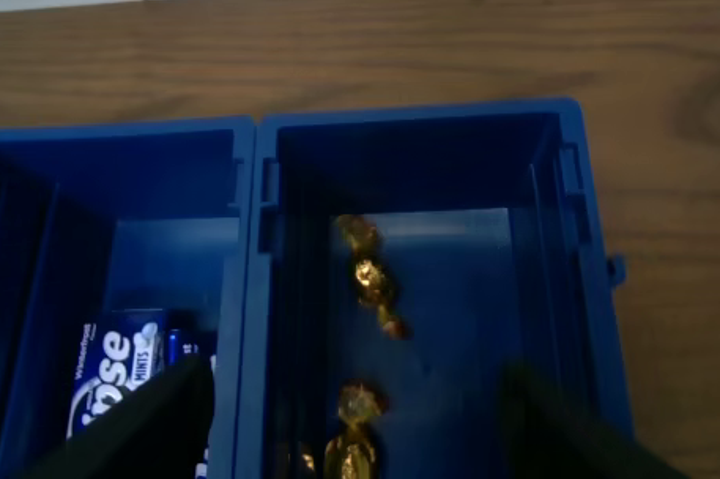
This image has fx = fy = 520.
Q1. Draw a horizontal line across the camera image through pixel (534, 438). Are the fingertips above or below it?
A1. above

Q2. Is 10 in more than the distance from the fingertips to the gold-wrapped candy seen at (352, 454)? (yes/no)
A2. yes

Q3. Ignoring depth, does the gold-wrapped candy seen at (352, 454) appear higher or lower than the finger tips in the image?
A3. lower

